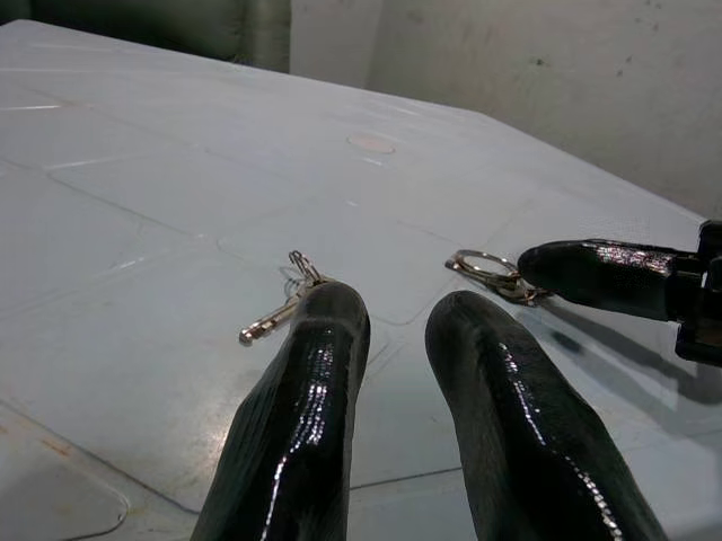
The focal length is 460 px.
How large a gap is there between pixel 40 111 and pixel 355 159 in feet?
0.793

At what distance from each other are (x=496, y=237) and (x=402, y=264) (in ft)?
0.330

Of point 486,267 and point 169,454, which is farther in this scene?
point 486,267

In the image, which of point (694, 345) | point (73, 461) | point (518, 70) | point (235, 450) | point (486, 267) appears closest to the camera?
point (235, 450)

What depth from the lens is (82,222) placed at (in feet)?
0.679

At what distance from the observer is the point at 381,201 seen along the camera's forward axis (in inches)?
12.87

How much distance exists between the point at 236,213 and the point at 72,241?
8.3 centimetres

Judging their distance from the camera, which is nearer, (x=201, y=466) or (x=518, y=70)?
(x=201, y=466)

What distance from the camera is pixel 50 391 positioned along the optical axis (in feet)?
0.414

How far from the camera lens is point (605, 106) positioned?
86.2cm

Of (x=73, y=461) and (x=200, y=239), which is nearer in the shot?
(x=73, y=461)

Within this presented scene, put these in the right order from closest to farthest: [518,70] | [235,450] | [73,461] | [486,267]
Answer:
[235,450] < [73,461] < [486,267] < [518,70]

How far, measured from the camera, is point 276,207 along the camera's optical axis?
0.273 meters

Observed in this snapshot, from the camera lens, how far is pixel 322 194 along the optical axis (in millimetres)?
310

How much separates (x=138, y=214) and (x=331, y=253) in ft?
0.323

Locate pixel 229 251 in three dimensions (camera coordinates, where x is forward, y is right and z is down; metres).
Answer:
(0.215, -0.067, -0.008)

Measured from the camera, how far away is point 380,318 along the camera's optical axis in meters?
0.197

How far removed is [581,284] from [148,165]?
0.261 meters

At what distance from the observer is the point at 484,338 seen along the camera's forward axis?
3.01 inches

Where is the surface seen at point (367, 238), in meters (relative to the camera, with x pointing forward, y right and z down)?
(0.264, -0.002, -0.018)

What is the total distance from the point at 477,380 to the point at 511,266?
0.709 ft

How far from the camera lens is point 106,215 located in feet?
0.712

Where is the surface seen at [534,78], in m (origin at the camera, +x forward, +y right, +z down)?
(0.950, 0.343, -0.401)
